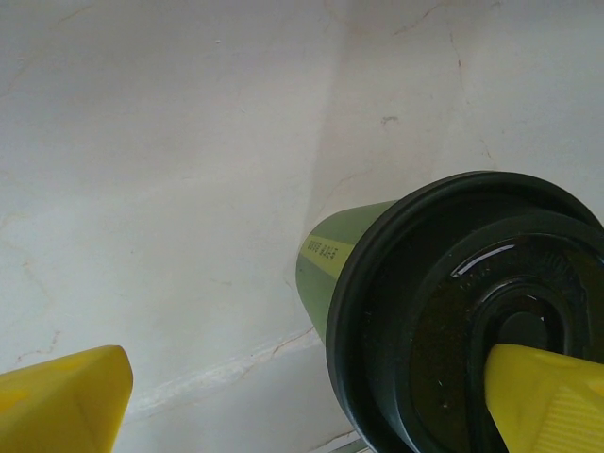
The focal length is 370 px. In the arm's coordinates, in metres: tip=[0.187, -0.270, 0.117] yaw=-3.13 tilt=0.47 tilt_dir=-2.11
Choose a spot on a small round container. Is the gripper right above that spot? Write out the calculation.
Small round container: pixel (483, 260)
Where the gripper would land: (257, 284)
Offset right in the image ≈ 0.037 m
Offset up in the image ≈ 0.027 m
Image right, in the arm's axes = (cos(yaw), sin(yaw)) = (cos(-3.13), sin(-3.13)) = (-1.000, -0.012)
Image up, in the arm's axes = (-sin(yaw), cos(yaw)) = (0.012, -1.000)
Move = offset right × image right + offset up × image up = 0.037 × (-1.000, -0.012) + 0.027 × (0.012, -1.000) = (-0.037, -0.027) m
New position = tip + move = (0.187, -0.270) + (-0.037, -0.027) = (0.150, -0.297) m
Distance to move = √((-0.037)² + (-0.027)²) = 0.046 m
Lined up (within 0.02 m)? 0.046 ≥ 0.02, so no
